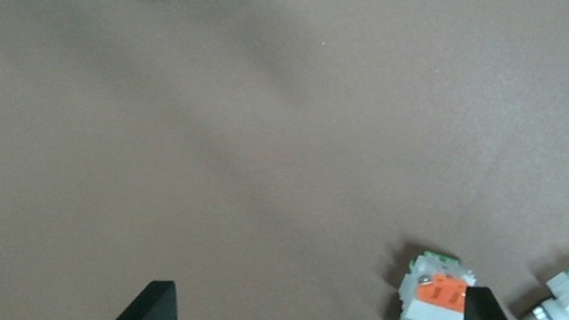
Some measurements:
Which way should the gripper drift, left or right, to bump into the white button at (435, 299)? Right.
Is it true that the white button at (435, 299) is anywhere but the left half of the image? Yes.
